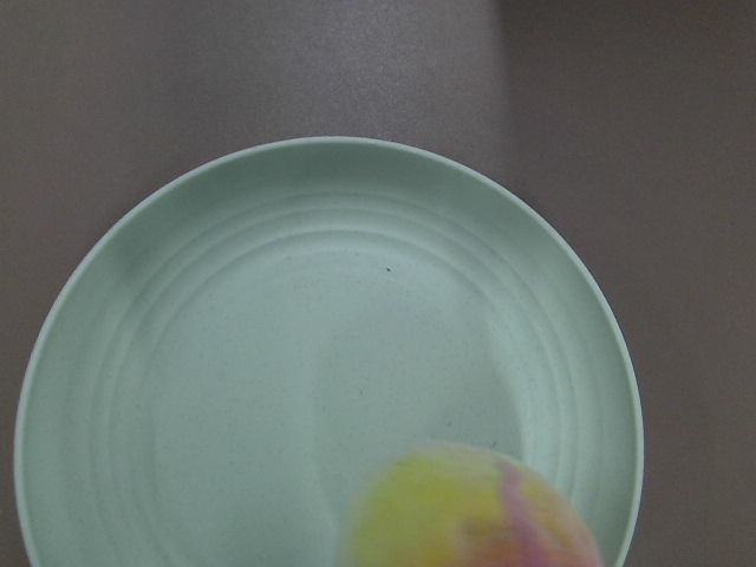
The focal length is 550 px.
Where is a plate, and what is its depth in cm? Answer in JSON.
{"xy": [319, 306], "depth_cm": 23.6}
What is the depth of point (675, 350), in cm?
24.4
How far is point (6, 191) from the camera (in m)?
0.237
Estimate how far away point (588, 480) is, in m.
0.224
